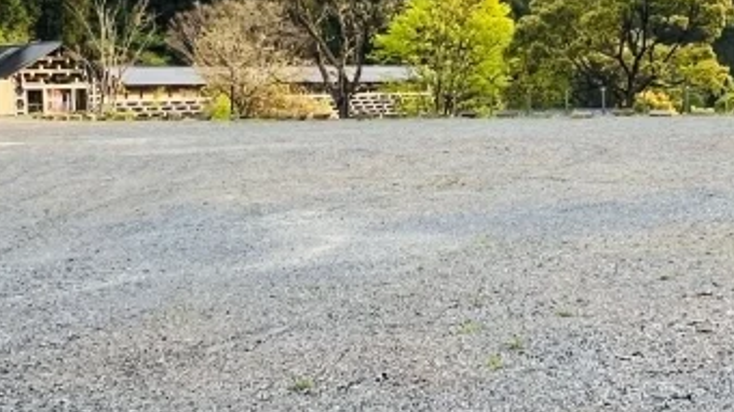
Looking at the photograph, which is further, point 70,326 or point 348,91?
point 348,91

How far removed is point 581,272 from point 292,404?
7.19 feet

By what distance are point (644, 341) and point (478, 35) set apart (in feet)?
70.0

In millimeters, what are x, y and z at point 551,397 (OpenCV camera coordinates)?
(665, 686, 3580)

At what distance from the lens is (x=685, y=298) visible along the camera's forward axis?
4692 mm

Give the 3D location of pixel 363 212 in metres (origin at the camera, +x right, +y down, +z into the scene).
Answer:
(-0.01, 0.04, 7.72)

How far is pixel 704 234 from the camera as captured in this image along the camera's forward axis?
622 cm

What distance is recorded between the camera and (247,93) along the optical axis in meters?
23.8

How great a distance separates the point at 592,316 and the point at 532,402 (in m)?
1.08

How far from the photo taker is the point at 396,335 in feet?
14.5

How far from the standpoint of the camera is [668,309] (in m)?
4.54

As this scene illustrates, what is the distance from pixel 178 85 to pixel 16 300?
35153 millimetres

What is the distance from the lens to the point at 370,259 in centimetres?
598

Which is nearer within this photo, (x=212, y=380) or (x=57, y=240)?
(x=212, y=380)

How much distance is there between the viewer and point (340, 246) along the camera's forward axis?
6.43 metres

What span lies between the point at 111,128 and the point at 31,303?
47.1 ft

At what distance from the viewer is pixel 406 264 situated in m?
5.81

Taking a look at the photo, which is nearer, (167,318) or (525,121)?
(167,318)

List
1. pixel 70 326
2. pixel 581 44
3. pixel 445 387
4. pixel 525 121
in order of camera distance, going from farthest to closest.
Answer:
pixel 581 44 → pixel 525 121 → pixel 70 326 → pixel 445 387

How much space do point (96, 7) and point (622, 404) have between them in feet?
144

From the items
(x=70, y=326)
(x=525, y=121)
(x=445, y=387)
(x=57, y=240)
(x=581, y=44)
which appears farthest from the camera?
(x=581, y=44)

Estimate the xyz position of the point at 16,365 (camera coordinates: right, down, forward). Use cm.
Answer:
(-141, 64, 438)

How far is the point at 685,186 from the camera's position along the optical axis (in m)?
8.38
